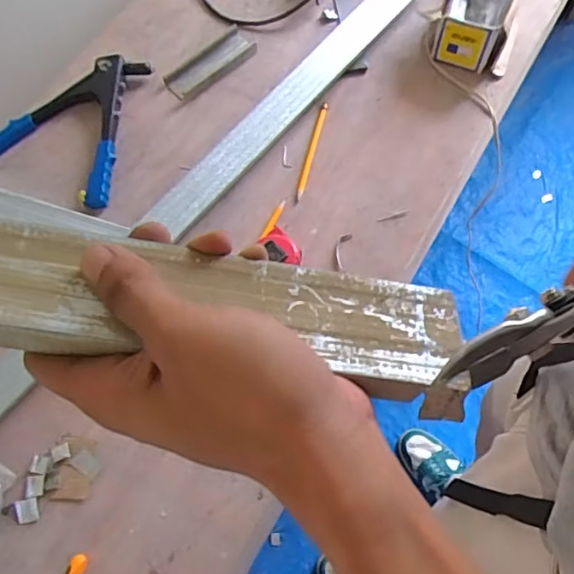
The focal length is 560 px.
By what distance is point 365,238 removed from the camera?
0.764 m

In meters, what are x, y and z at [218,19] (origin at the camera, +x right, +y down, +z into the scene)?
(-0.111, -0.437, 0.942)

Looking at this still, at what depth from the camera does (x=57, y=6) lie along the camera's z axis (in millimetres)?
1485

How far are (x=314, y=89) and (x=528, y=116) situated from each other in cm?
115.9

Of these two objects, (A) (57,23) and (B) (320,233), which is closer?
(B) (320,233)

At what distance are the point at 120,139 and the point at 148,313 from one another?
28.73 inches

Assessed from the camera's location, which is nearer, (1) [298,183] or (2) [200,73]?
(1) [298,183]

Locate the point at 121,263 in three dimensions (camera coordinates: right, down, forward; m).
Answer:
(-0.060, -0.008, 0.209)

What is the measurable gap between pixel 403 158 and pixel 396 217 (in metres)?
0.099

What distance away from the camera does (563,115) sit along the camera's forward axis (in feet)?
5.608

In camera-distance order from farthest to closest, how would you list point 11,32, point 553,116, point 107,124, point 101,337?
point 553,116 → point 11,32 → point 107,124 → point 101,337

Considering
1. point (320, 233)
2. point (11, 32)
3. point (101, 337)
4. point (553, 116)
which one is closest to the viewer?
point (101, 337)

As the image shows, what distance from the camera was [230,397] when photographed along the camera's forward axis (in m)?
0.177

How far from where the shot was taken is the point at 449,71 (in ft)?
2.850

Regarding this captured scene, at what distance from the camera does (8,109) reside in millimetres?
1636

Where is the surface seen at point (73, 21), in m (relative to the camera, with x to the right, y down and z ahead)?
(-0.554, -0.692, 1.531)

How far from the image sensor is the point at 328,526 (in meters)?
0.174

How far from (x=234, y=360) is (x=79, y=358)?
0.236ft

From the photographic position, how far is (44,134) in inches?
33.87

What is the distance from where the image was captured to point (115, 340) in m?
0.207

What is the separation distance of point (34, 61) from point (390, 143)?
1192mm

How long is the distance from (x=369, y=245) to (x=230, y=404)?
603mm
